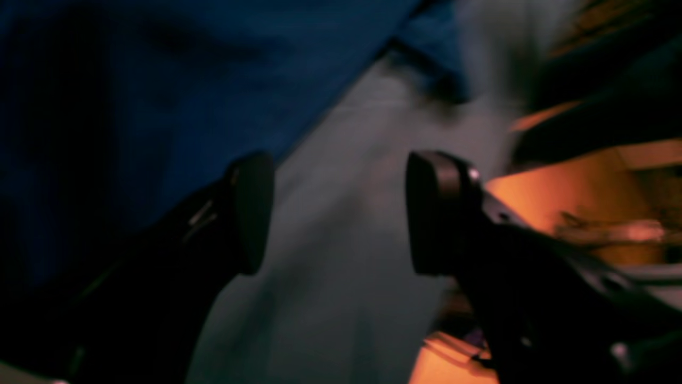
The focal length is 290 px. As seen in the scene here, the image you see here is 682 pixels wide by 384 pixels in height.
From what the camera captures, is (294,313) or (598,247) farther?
(598,247)

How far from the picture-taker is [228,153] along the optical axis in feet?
0.536

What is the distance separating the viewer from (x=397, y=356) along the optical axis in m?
0.203

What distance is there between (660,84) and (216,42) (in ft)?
2.899

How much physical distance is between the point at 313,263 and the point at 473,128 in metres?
0.204

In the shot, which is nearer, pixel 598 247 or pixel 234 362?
pixel 234 362

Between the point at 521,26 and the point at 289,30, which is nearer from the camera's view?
the point at 289,30

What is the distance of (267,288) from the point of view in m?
0.165

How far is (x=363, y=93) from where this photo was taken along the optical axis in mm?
217

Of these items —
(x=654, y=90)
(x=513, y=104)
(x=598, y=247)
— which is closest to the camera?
(x=513, y=104)

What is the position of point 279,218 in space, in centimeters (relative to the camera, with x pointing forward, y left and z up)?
(17.4, 4.0, -1.4)

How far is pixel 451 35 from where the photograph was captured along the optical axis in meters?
0.273

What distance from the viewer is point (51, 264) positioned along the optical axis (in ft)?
0.397

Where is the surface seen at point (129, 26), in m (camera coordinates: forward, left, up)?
(0.147, 0.112, 0.087)

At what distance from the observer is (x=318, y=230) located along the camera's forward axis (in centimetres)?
18.6

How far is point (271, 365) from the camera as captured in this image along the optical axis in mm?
160

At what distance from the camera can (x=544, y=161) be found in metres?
0.934

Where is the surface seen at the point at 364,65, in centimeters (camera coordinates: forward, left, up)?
(22.1, -1.4, 9.9)

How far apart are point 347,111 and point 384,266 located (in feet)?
0.377

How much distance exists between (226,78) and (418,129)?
0.150m

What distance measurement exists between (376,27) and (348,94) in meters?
0.067

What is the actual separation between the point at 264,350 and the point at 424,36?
0.271 m

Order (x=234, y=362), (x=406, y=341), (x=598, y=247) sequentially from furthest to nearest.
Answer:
(x=598, y=247) → (x=406, y=341) → (x=234, y=362)
